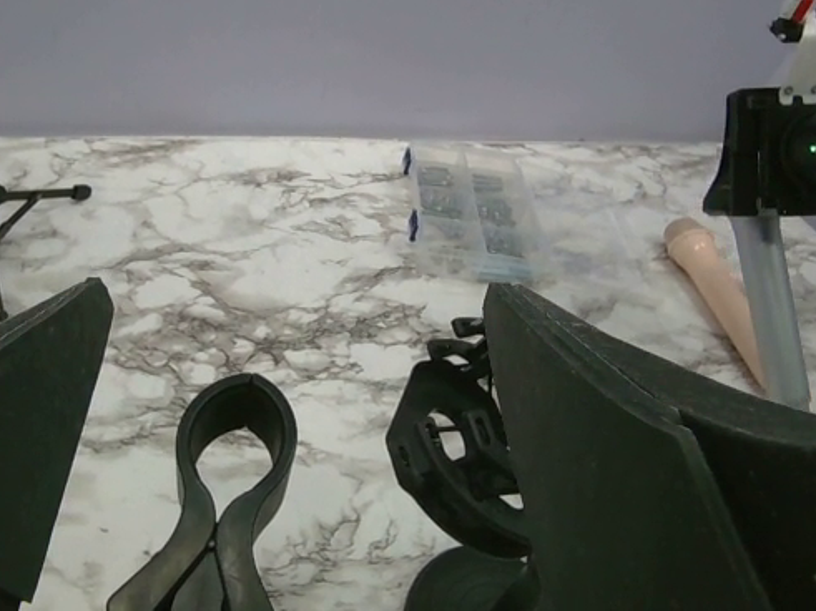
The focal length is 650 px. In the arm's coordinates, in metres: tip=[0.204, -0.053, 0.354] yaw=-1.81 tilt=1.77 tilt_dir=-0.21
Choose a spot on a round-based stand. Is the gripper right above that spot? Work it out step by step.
Round-based stand: at (462, 578)
Where the gripper would land: (260, 530)
Offset right in the picture ~ 0.146 m
Offset up in the picture ~ 0.083 m, after correcting for the viewing angle (in raw pixels, the point is below the landing spot)
Picture right, in the arm's axes = (cos(yaw), sin(yaw)) = (cos(-1.81), sin(-1.81)) = (-0.237, -0.972)
Picture up, in the arm's axes = (-sin(yaw), cos(yaw)) = (0.972, -0.237)
Move = offset right * picture right + offset up * picture up = 0.146 * (-0.237, -0.972) + 0.083 * (0.972, -0.237) = (0.046, -0.162) m
New position = tip + move = (0.204, -0.053) + (0.046, -0.162) = (0.250, -0.215) m
Length of the move = sqrt(0.046**2 + (-0.162)**2) = 0.168 m
Lined up (within 0.02 m)? 0.168 >= 0.02, so no
